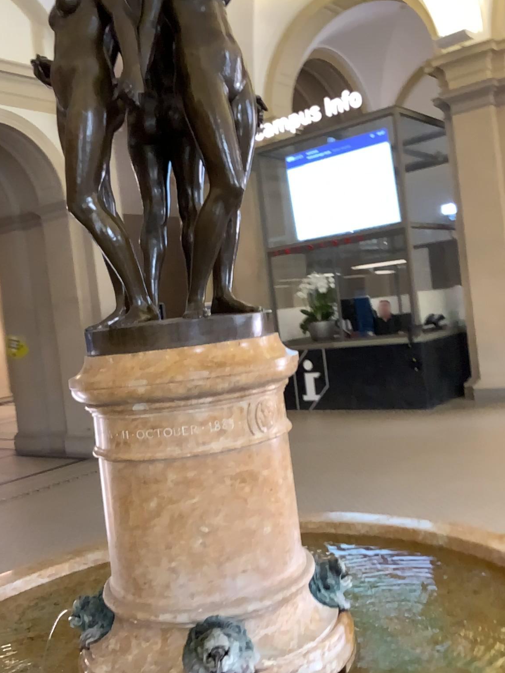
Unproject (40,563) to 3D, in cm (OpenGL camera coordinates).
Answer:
(-71, -76, -237)

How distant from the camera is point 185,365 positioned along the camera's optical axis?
144 cm

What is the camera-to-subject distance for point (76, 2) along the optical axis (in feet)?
5.03

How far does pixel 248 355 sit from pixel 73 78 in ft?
2.34

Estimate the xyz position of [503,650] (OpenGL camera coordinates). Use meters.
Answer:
(0.61, -0.76, -1.74)

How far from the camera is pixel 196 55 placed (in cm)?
150

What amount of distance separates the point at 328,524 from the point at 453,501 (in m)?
0.50

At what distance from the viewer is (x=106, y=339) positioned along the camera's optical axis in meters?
1.54

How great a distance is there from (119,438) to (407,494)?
1628 millimetres

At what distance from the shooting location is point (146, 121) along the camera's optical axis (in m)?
1.76

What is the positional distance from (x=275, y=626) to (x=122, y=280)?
0.82m

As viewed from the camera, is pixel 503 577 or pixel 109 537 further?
pixel 503 577

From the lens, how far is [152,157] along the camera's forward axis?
1779mm

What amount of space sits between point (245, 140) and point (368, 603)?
1.19m

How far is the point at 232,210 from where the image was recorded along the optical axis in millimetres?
1551

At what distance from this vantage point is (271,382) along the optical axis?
154 centimetres

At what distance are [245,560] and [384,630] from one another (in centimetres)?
50

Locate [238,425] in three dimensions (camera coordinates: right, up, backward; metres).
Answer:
(-0.03, -0.19, -1.50)

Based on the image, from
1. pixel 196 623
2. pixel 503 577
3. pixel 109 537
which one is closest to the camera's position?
pixel 196 623

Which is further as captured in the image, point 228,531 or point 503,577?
point 503,577

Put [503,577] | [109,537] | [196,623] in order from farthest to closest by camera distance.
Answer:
1. [503,577]
2. [109,537]
3. [196,623]

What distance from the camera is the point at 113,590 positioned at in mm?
1598
